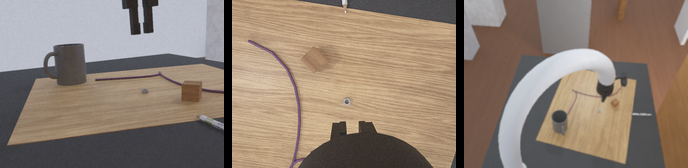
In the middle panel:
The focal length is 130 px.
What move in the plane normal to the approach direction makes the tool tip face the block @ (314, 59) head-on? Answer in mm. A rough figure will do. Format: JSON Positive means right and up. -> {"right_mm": -55, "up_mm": 71}
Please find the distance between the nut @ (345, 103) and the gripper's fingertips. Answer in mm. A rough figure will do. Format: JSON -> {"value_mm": 115}
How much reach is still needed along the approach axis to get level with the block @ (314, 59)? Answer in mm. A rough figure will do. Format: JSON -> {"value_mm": 92}
